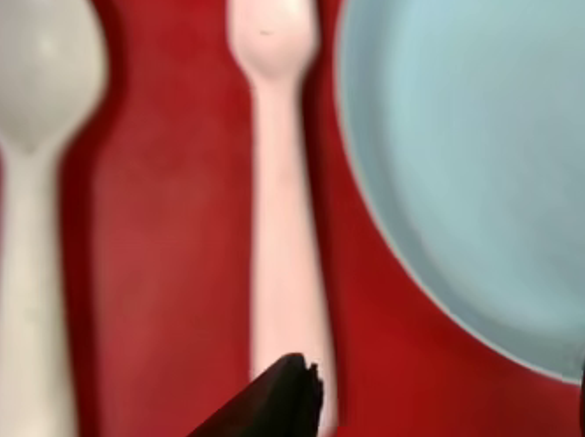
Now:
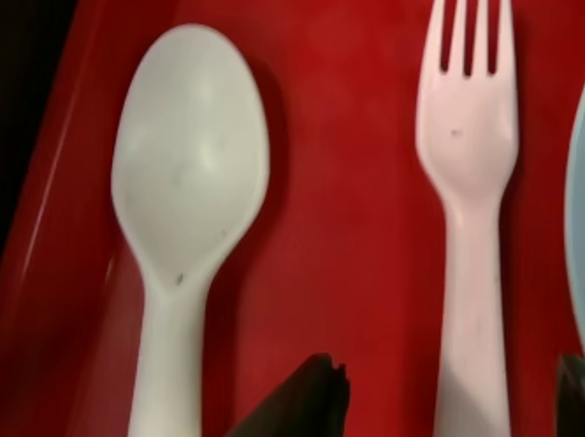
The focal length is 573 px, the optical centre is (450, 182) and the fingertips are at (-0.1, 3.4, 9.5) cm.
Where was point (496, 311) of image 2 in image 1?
[299, 163]
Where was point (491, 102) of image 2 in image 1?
[291, 6]
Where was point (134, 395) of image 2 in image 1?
out of view
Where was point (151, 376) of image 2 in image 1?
[12, 227]
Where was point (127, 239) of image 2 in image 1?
out of view
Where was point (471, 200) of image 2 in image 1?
[277, 84]
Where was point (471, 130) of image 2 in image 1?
[277, 30]
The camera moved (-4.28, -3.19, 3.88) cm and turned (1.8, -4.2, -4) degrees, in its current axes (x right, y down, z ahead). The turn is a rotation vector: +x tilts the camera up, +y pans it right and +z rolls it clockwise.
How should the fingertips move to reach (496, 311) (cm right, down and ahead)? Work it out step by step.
In image 1: (299, 163)
Lens distortion: small
With the camera's turn undone = (299, 163) rotated by (-1.8, 4.2, 4) degrees = (344, 172)
Shift in x = 344 - 496 = -152 px
Pixels from centre = 344 - 450 = -106 px
Depth = (focal length × move right - pixels from centre × move ahead) / shift = (573 × (-4.28) - (-106) × 3.88) / (-152) = (-2452.44 - (-411.28)) / (-152) = -2041.16 / (-152) = 13.4 cm
Right of the camera = (x - centre x) × depth / focal length = (496 - 450) × 13.4 / 573 = 1.1 cm
Down from the camera = (y - centre y) × depth / focal length = (311 - 182) × 13.4 / 573 = 3.0 cm
From the fingertips = (right, down, depth) - fingertips = (1.1, 3.0, 13.4) - (-0.1, 3.4, 9.5) = (1.2, -0.4, 3.9) cm
Between the fingers? no
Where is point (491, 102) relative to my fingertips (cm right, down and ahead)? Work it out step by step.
In image 1: (291, 6)
Lens distortion: small
With the camera's turn undone = (291, 6) rotated by (-1.8, 4.2, 4) degrees = (348, 19)
Shift in x = 348 - 491 = -143 px
Pixels from centre = 348 - 450 = -102 px
Depth = (focal length × move right - pixels from centre × move ahead) / shift = (573 × (-4.28) - (-102) × 3.88) / (-143) = (-2452.44 - (-395.76)) / (-143) = -2056.68 / (-143) = 14.4 cm
Right of the camera = (x - centre x) × depth / focal length = (491 - 450) × 14.4 / 573 = 1.0 cm
Down from the camera = (y - centre y) × depth / focal length = (102 - 182) × 14.4 / 573 = -2.0 cm
From the fingertips = (right, down, depth) - fingertips = (1.0, -2.0, 14.4) - (-0.1, 3.4, 9.5) = (1.1, -5.4, 4.9) cm
Between the fingers? no
